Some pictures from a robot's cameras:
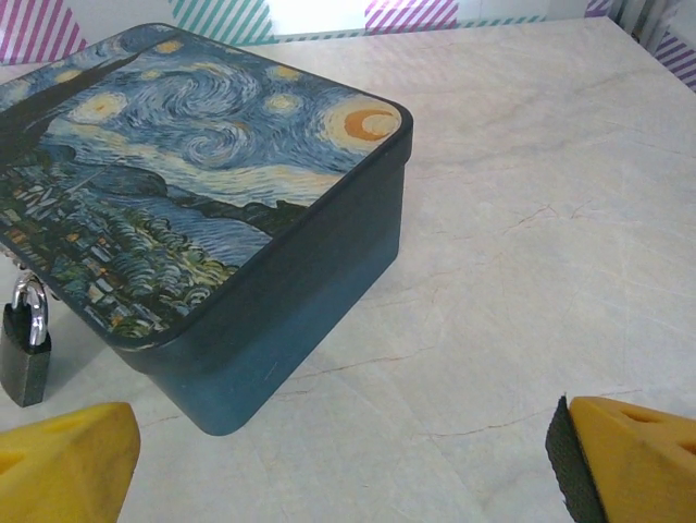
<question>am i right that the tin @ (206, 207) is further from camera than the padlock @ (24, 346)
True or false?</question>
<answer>False.</answer>
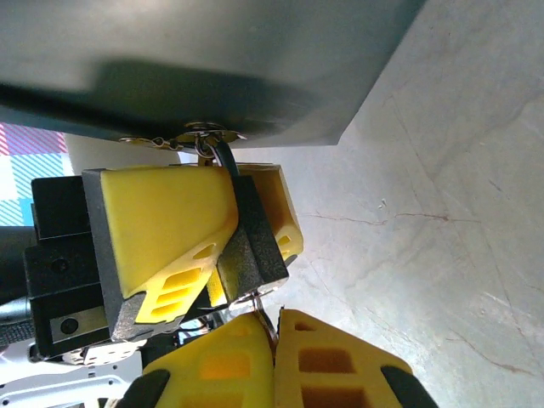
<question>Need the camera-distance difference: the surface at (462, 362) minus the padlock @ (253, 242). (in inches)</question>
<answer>About 1.7 in.</answer>
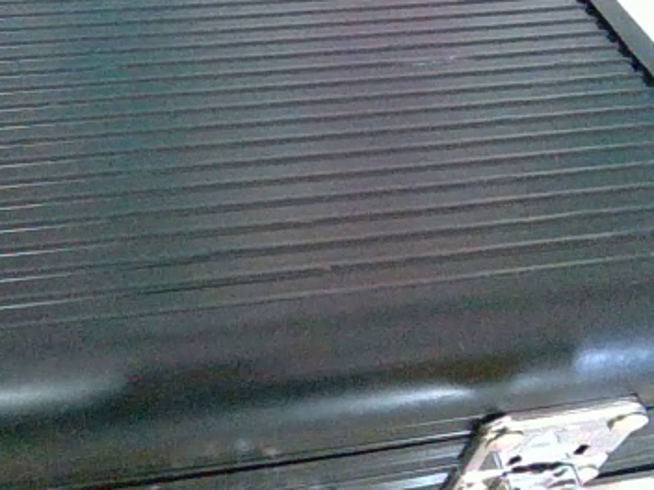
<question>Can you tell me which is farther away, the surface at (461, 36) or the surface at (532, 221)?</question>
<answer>The surface at (461, 36).</answer>
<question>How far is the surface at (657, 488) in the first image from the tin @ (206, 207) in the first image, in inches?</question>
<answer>About 4.9 in.</answer>
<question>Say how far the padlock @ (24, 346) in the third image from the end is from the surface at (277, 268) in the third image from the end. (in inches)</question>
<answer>Just about 4.4 in.</answer>
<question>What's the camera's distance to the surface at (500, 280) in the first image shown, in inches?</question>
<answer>7.9 in.</answer>
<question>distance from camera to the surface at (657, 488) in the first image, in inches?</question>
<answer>It's about 2.6 in away.</answer>
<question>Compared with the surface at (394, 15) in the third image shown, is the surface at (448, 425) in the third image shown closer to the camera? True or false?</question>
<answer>True.</answer>
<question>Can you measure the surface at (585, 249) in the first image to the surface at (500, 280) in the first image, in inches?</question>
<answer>Approximately 1.9 in.</answer>
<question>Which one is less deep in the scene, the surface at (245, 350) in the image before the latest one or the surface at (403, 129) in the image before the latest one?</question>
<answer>the surface at (245, 350) in the image before the latest one</answer>
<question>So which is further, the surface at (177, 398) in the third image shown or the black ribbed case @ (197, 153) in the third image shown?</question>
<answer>The black ribbed case @ (197, 153) in the third image shown.</answer>
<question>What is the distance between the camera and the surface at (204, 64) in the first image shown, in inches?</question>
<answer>7.6 in or so.</answer>
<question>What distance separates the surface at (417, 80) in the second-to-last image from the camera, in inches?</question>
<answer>That's 5.2 in.</answer>
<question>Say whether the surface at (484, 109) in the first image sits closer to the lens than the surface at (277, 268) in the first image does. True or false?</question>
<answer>False.</answer>
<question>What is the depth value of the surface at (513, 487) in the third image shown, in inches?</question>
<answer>The camera is 4.8 in from the surface at (513, 487) in the third image shown.</answer>
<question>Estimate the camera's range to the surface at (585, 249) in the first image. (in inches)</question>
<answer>Roughly 8.3 in.</answer>
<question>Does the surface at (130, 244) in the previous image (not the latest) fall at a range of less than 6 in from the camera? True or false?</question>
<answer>True.</answer>
